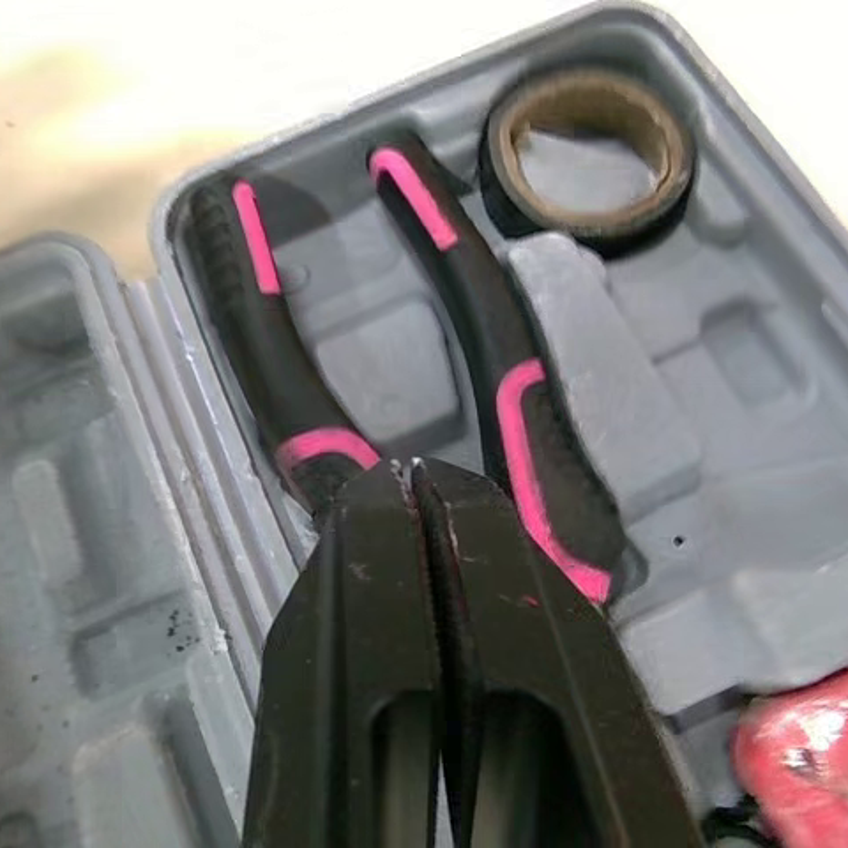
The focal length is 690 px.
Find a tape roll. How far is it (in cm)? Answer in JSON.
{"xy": [590, 149], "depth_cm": 14.4}
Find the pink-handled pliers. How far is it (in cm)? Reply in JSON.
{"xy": [490, 378], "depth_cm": 12.4}
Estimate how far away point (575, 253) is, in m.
0.135
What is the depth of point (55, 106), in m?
0.182
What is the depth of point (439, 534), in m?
0.073
